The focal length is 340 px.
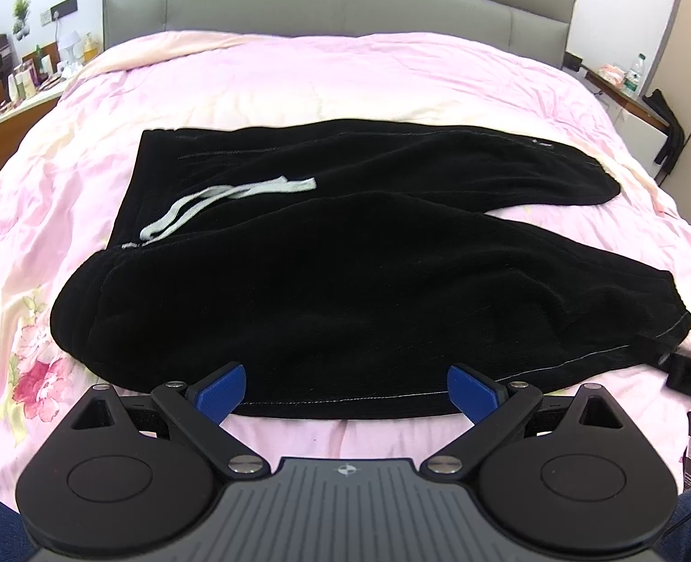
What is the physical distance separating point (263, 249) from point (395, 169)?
0.25m

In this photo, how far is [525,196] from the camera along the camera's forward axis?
459 mm

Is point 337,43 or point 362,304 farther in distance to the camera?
point 337,43

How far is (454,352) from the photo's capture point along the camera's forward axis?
11.32 inches

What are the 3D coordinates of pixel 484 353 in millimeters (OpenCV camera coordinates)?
(130, 67, 289)

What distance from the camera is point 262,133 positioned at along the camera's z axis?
17.52 inches

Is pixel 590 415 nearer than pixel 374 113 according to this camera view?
Yes

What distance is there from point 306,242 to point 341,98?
0.42 m

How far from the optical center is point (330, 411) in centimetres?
25.5

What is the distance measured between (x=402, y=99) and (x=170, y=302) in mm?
564

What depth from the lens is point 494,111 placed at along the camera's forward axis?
621mm

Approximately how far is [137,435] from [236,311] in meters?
0.22

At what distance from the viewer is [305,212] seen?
29.0 cm

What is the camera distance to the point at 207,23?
82.3 cm

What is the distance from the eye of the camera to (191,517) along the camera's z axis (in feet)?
0.14

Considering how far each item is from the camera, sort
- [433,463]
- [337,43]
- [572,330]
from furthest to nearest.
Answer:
1. [337,43]
2. [572,330]
3. [433,463]

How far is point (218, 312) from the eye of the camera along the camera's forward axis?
26.8 cm

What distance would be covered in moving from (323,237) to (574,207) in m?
0.45

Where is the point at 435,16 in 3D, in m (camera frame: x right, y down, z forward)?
(0.302, -0.895, 0.842)

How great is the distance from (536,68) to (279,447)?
109.7 cm

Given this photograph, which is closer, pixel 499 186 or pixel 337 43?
pixel 499 186

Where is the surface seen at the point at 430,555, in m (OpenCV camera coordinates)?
(0.013, 0.042, 0.037)

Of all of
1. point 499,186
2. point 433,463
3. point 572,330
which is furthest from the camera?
point 499,186
